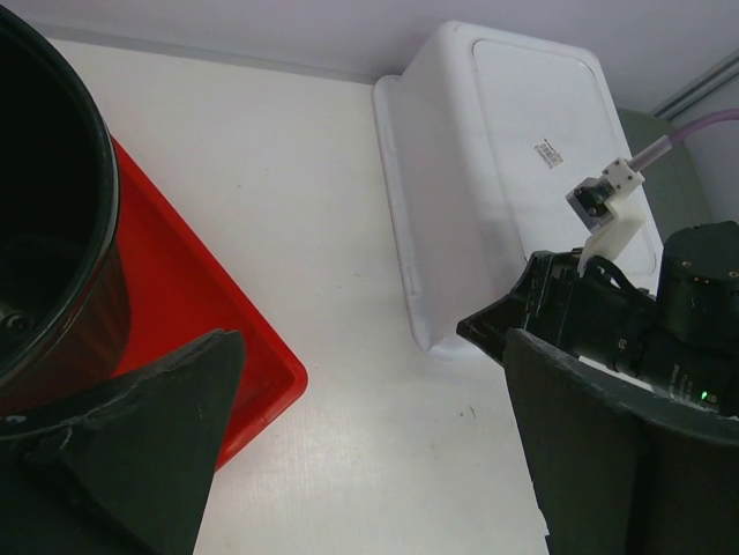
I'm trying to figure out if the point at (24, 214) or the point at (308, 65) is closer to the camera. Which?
The point at (24, 214) is the nearer one.
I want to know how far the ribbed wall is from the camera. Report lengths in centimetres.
I can't spot any ribbed wall.
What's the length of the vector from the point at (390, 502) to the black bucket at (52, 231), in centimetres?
43.6 cm or so.
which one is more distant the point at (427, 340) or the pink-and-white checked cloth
This image doesn't seem to have a pink-and-white checked cloth in it.
